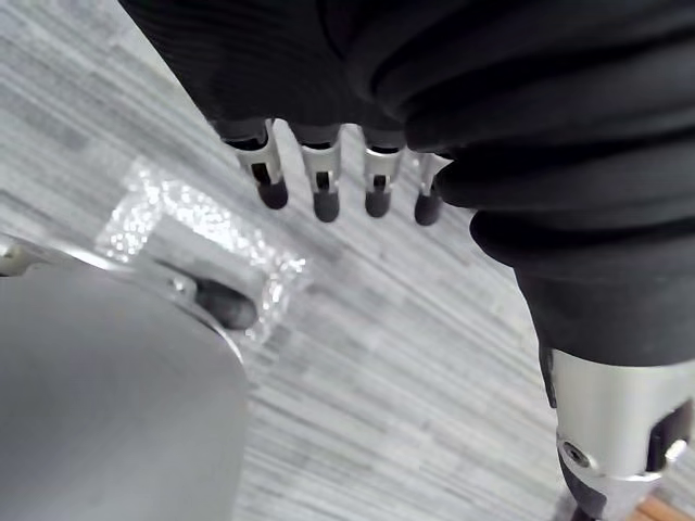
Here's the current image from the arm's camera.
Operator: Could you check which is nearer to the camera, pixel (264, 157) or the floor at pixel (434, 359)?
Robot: pixel (264, 157)
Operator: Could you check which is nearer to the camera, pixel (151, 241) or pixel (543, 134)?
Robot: pixel (543, 134)
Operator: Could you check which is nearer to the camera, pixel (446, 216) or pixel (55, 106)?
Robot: pixel (55, 106)
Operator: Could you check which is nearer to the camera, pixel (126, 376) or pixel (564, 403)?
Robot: pixel (564, 403)
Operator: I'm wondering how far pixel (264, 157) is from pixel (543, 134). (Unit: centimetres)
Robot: 12.1
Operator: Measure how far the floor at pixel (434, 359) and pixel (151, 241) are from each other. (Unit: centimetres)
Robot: 55.3
